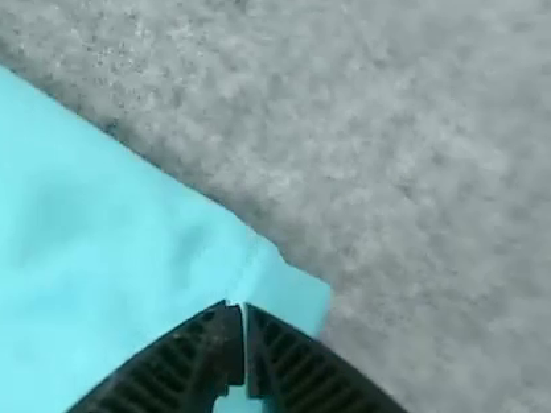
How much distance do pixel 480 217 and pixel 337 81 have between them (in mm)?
57

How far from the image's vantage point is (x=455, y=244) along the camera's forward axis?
173 mm

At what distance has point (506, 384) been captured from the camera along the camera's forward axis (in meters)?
0.18

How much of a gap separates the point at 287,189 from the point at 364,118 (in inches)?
1.10

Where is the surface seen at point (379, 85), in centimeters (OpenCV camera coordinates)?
(2.8, -3.2, 16.1)

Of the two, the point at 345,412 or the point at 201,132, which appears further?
the point at 201,132

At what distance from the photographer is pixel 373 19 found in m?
0.16

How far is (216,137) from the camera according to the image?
0.16 meters

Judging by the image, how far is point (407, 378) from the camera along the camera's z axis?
7.03 inches

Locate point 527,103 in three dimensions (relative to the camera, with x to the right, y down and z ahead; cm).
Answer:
(7.0, -2.8, 16.8)

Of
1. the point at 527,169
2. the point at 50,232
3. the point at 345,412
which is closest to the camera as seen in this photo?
the point at 345,412

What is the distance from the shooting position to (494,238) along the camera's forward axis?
6.86 inches

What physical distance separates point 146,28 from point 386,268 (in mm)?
90

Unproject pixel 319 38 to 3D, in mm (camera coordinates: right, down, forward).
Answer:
(11, -43, 156)

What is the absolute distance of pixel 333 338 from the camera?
172 millimetres

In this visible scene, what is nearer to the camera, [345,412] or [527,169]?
[345,412]

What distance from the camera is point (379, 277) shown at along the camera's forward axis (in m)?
0.17

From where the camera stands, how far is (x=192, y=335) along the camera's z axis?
117 mm

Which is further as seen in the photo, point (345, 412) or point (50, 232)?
point (50, 232)

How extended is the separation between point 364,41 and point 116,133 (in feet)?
0.22

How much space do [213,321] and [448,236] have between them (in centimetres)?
8.1

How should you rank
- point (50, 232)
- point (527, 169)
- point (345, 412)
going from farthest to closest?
point (527, 169)
point (50, 232)
point (345, 412)
